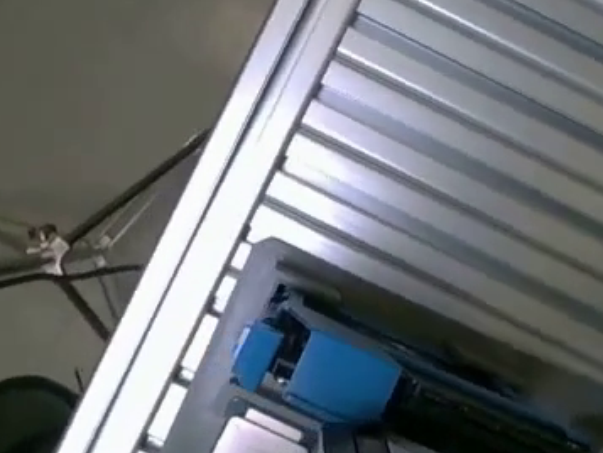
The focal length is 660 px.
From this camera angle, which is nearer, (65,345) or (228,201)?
(228,201)

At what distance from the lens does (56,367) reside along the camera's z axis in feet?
3.79

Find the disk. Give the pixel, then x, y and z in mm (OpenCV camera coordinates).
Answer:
[451, 406], at (41, 49, 180)

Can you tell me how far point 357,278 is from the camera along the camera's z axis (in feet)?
1.09

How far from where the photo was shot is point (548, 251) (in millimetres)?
332

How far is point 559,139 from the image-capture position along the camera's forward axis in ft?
1.08

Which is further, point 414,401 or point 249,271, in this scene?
point 249,271

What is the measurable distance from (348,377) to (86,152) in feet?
3.44

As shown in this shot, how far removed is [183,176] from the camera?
1.12 meters

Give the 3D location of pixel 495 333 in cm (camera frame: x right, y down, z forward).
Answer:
(9.8, 5.4, 33.2)

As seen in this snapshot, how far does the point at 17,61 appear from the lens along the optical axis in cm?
113.5

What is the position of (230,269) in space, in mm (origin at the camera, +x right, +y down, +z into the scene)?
(-36, 22, 335)

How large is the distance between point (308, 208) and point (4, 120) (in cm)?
96.8

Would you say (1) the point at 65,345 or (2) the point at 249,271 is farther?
(1) the point at 65,345

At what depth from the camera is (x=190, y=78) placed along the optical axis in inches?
44.86

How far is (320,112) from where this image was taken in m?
0.33

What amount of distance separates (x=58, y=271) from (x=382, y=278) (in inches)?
23.25

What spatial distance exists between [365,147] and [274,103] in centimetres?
5.1
